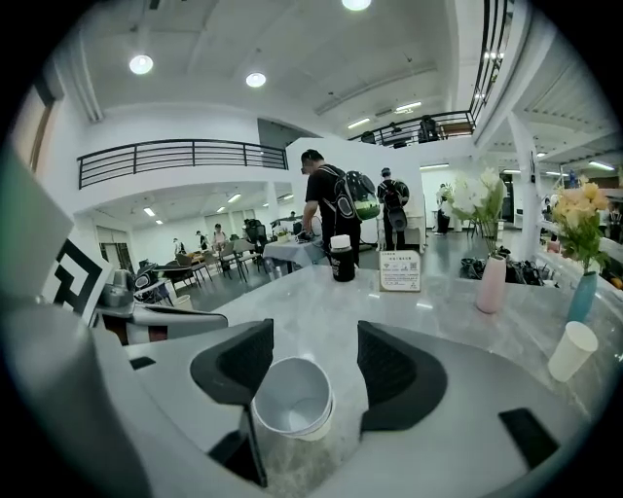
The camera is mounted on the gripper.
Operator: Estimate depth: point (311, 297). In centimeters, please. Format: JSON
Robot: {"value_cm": 45.0}
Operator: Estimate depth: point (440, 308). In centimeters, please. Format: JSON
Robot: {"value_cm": 27.6}
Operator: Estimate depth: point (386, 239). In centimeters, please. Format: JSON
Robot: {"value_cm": 282.7}
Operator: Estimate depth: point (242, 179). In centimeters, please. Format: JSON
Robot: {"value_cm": 366.9}
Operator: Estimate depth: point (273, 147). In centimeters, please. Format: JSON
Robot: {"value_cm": 429.7}
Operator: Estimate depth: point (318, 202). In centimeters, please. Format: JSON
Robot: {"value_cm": 117.6}
